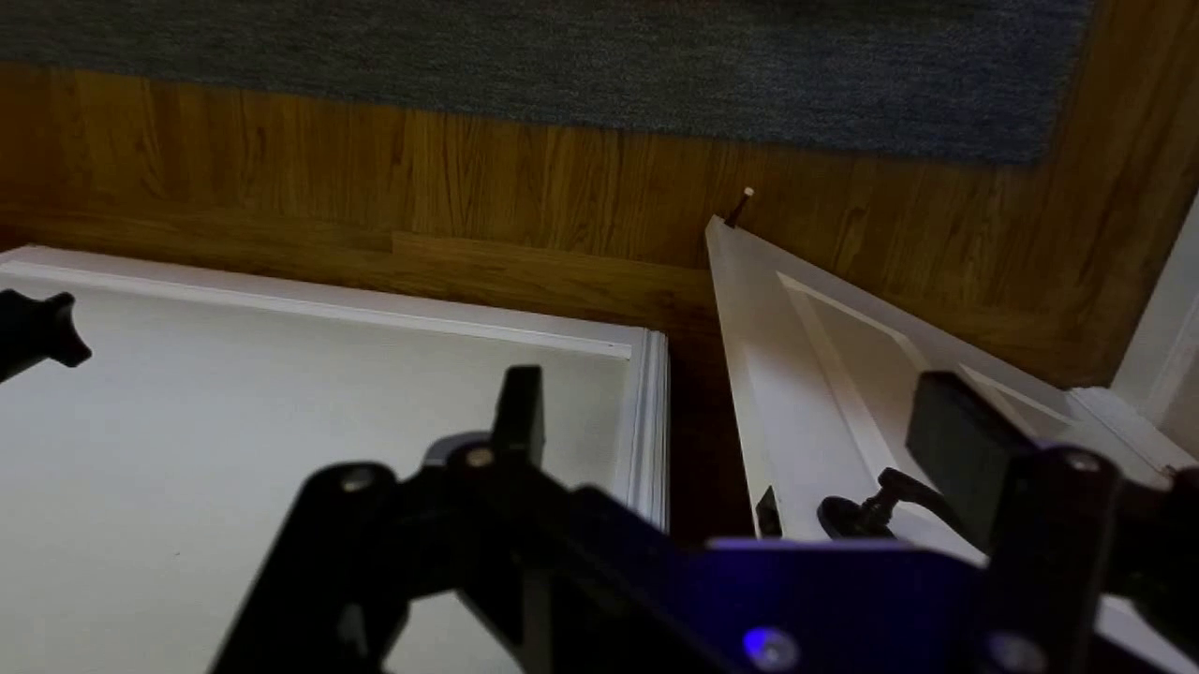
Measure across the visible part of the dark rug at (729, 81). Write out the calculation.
Actual size: about 171.4 cm
Edges: (193, 81), (1069, 81)
Apparent size = 1069 - 193 = 876 px
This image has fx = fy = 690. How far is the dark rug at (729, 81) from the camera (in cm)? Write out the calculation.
Depth = focal length * actual size / apparent size = 690 * 171.4 / 876 = 135.0 cm
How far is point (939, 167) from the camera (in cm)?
138.0
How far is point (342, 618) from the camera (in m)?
0.082
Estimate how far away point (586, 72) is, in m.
1.332
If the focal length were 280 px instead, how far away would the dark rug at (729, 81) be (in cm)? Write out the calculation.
Depth = focal length * actual size / apparent size = 280 * 171.4 / 876 = 54.8 cm
